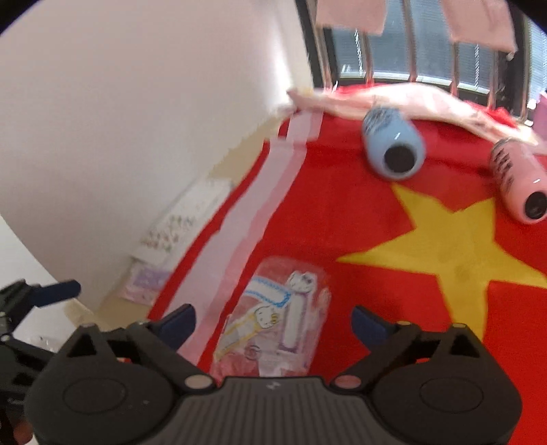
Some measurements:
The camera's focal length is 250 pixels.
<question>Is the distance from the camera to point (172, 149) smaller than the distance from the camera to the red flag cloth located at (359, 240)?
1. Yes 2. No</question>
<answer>2</answer>
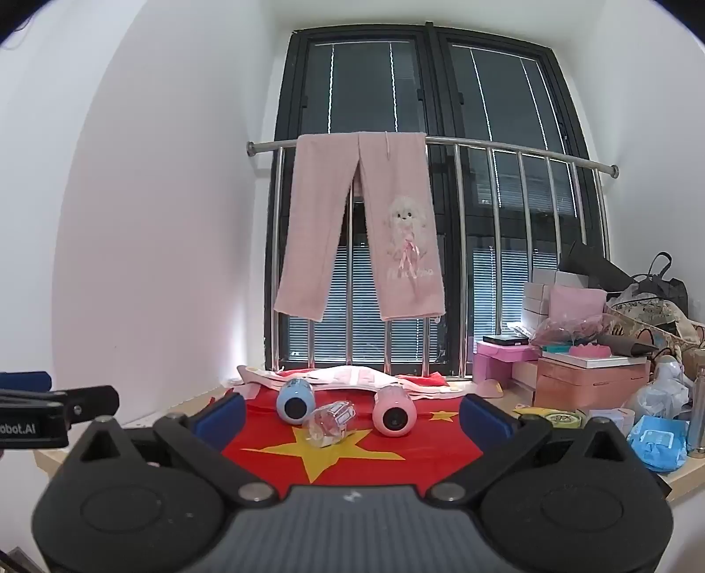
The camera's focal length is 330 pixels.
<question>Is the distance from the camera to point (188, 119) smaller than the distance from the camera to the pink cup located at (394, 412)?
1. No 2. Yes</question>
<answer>1</answer>
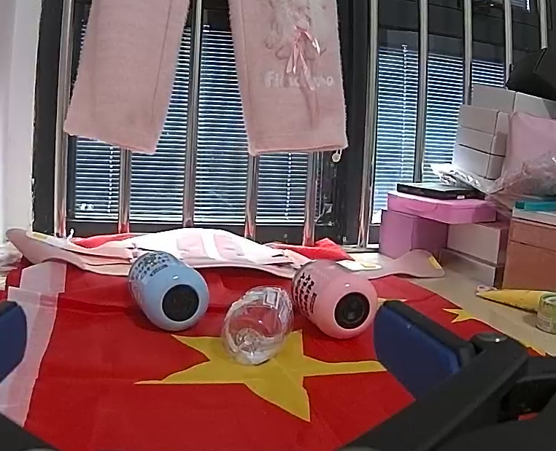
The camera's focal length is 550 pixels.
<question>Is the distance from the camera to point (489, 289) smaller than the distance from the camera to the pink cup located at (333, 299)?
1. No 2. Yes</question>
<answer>1</answer>
